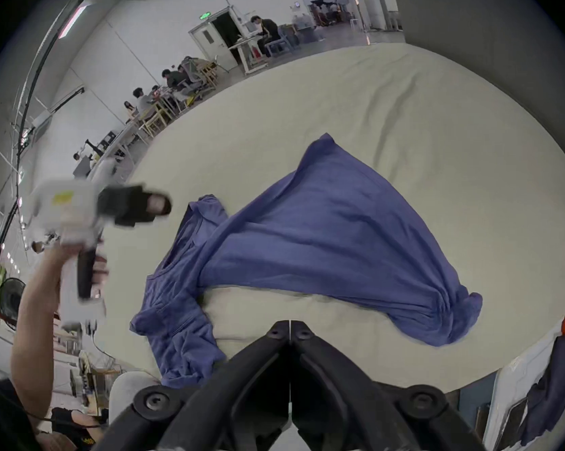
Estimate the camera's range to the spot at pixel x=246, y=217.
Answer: 314 millimetres
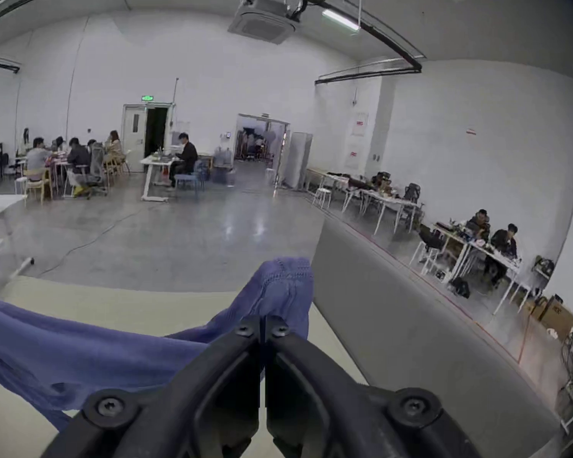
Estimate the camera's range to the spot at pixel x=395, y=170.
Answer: 6667 millimetres
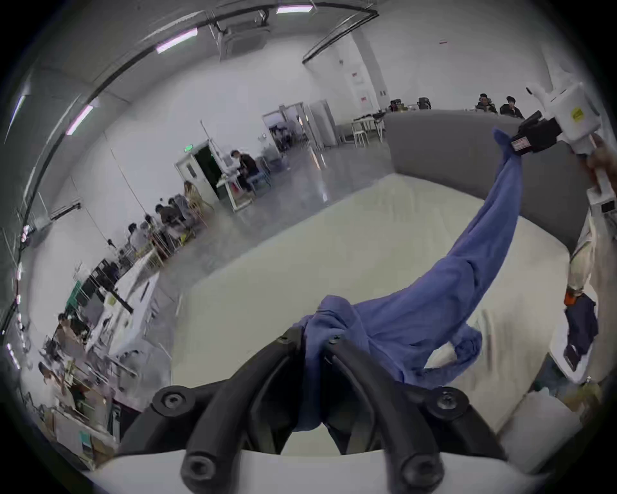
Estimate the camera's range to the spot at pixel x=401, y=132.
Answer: 1051 millimetres
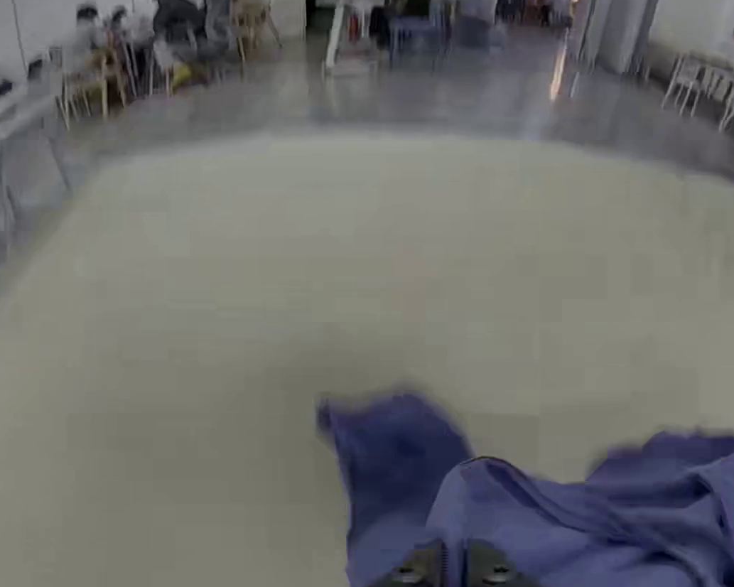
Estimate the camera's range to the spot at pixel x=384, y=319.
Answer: 463 millimetres
